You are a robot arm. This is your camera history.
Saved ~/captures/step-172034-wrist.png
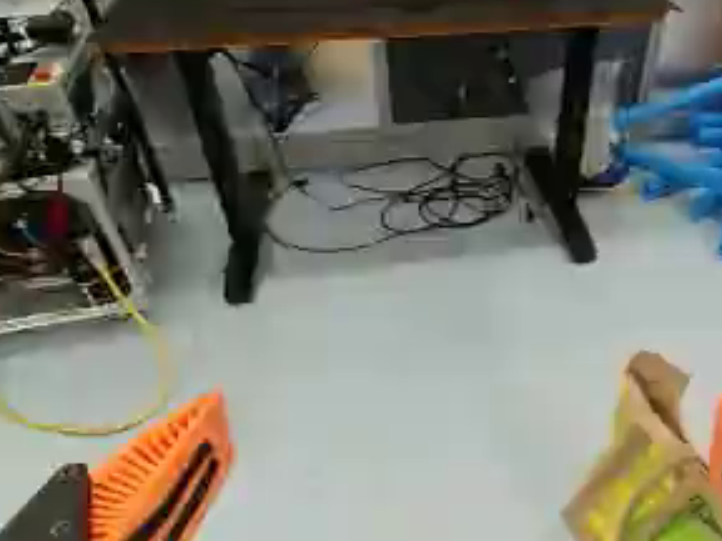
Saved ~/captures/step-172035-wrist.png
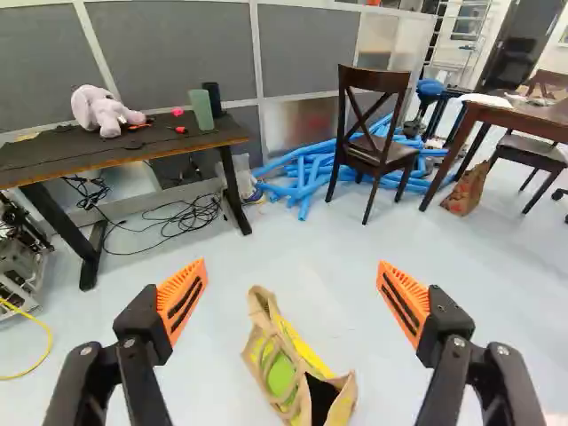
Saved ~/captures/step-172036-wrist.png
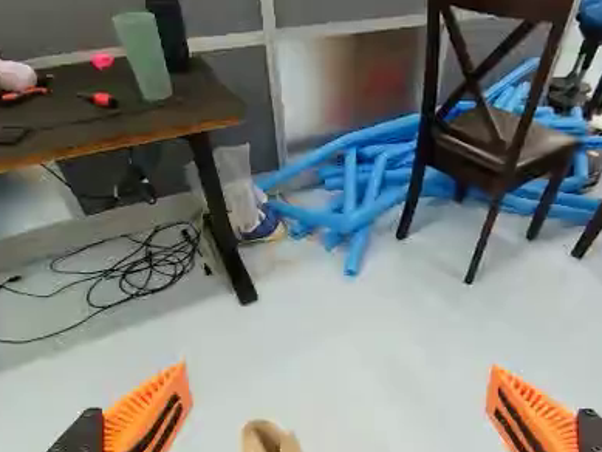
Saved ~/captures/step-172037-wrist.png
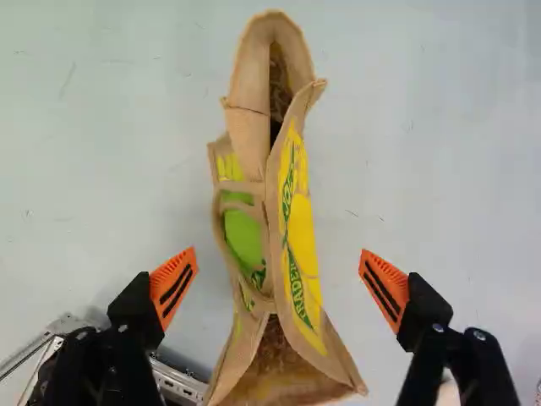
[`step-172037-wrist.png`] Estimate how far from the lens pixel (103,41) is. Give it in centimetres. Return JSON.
{"estimate_cm": 43}

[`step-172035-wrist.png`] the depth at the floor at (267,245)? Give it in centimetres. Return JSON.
{"estimate_cm": 136}

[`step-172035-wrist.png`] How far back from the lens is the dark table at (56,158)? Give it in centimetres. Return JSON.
{"estimate_cm": 83}

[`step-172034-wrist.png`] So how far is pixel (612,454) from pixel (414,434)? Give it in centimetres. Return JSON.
{"estimate_cm": 42}

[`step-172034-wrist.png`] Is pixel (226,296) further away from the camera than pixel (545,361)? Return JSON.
{"estimate": true}

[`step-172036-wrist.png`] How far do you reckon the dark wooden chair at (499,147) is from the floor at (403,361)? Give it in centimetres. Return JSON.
{"estimate_cm": 69}

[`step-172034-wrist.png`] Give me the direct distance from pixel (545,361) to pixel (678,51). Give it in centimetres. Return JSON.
{"estimate_cm": 117}

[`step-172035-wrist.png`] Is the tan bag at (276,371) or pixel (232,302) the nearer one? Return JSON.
{"estimate": "tan bag at (276,371)"}

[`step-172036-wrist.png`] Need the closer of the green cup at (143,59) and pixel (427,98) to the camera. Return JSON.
{"estimate": "green cup at (143,59)"}

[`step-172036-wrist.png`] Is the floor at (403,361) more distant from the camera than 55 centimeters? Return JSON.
{"estimate": true}

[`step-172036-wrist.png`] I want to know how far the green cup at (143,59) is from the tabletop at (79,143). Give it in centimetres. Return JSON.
{"estimate_cm": 26}

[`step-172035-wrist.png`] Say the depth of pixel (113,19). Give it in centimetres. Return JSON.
{"estimate_cm": 95}

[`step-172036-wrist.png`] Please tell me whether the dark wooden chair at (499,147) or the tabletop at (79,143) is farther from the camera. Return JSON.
{"estimate": "dark wooden chair"}

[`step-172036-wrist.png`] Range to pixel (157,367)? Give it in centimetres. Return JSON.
{"estimate_cm": 113}

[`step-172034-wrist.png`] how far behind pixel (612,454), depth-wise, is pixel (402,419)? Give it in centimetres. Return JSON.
{"estimate_cm": 33}

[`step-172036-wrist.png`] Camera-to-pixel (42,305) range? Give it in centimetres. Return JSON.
{"estimate_cm": 138}

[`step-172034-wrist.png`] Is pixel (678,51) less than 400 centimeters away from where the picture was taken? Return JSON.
{"estimate": true}

